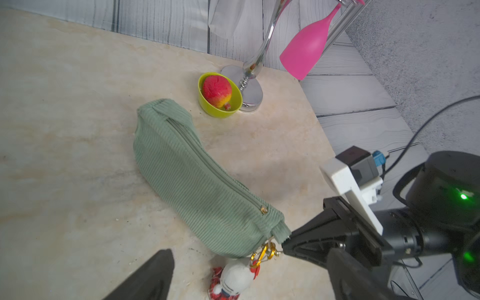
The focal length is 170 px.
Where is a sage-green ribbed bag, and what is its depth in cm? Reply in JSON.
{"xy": [217, 206], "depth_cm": 24.4}
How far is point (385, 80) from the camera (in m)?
0.545
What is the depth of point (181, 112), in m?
0.248
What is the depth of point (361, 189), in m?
0.175
